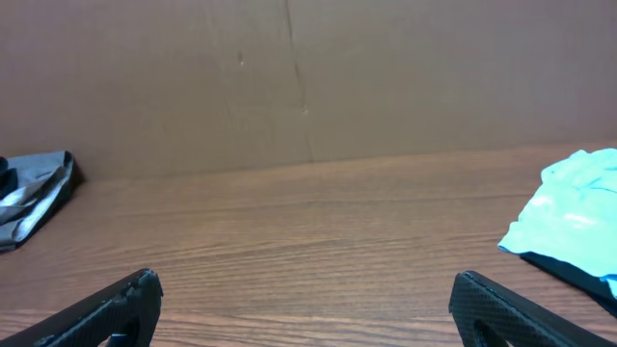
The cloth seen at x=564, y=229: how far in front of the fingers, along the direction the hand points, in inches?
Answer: ~8.3 inches
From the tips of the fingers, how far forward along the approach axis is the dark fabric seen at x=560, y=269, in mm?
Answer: ~162 millimeters
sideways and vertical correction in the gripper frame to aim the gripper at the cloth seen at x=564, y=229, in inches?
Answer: 11.1 inches to the right / 5.0 inches down
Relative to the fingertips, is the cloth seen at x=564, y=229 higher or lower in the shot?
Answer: higher
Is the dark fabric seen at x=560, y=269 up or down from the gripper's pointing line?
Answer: down
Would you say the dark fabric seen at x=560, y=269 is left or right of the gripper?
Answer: right
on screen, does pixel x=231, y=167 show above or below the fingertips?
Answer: above
